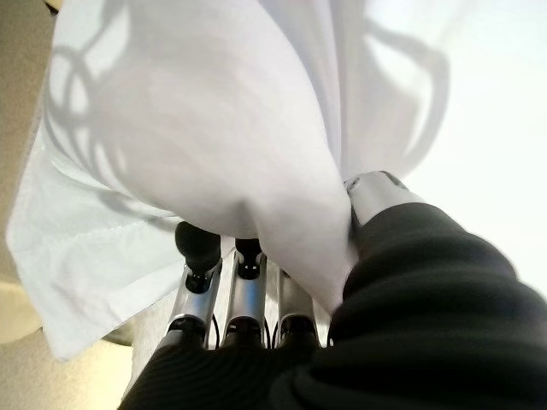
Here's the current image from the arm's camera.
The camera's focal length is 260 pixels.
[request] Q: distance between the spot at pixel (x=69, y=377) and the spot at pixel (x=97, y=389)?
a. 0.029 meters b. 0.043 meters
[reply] b.
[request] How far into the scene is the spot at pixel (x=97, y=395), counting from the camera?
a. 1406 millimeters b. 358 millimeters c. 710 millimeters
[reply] b.
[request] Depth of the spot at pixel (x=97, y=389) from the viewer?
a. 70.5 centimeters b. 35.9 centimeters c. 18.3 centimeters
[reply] b.
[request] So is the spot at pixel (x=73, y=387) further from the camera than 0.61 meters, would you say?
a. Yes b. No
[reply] b.
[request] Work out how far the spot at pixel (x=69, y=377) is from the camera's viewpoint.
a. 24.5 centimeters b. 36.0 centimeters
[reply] b.
